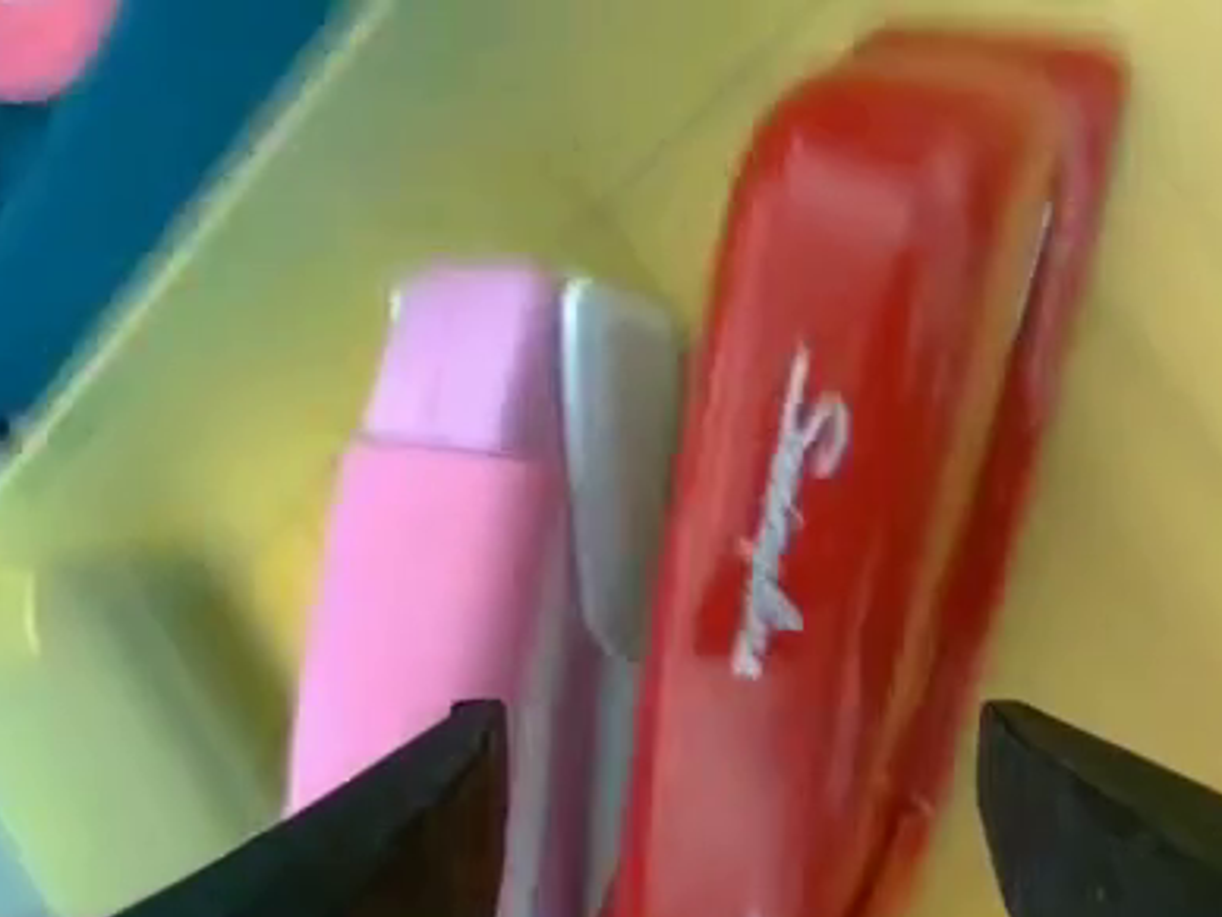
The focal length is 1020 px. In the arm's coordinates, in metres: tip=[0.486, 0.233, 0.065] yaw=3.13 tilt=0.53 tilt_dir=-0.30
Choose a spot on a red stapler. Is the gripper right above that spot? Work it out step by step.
Red stapler: pixel (858, 537)
Going straight down, the gripper lands at: (789, 727)
Error right in the picture ≈ 0.007 m
Error up in the picture ≈ 0.023 m
Picture right, in the arm's axes = (cos(yaw), sin(yaw)) = (cos(3.13), sin(3.13)) = (-1.000, 0.012)
Picture up, in the arm's axes = (-sin(yaw), cos(yaw)) = (-0.012, -1.000)
Move = error right × picture right + error up × picture up = 0.007 × (-1.000, 0.012) + 0.023 × (-0.012, -1.000) = (-0.007, -0.023) m
Target = tip + move = (0.486, 0.233) + (-0.007, -0.023) = (0.479, 0.210) m
Distance to move = √((-0.007)² + (-0.023)²) = 0.024 m
Lined up (within 0.02 m)? 0.024 ≥ 0.02, so no
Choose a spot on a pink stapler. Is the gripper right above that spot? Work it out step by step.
Pink stapler: pixel (436, 537)
Going straight down, the gripper lands at: (789, 727)
Error right in the picture ≈ -0.051 m
Error up in the picture ≈ 0.018 m
Picture right, in the arm's axes = (cos(yaw), sin(yaw)) = (cos(3.13), sin(3.13)) = (-1.000, 0.012)
Picture up, in the arm's axes = (-sin(yaw), cos(yaw)) = (-0.012, -1.000)
Move = error right × picture right + error up × picture up = -0.051 × (-1.000, 0.012) + 0.018 × (-0.012, -1.000) = (0.051, -0.019) m
Target = tip + move = (0.486, 0.233) + (0.051, -0.019) = (0.537, 0.214) m
Distance to move = √(0.051² + (-0.019)²) = 0.054 m
Lined up (within 0.02 m)? 0.054 ≥ 0.02, so no
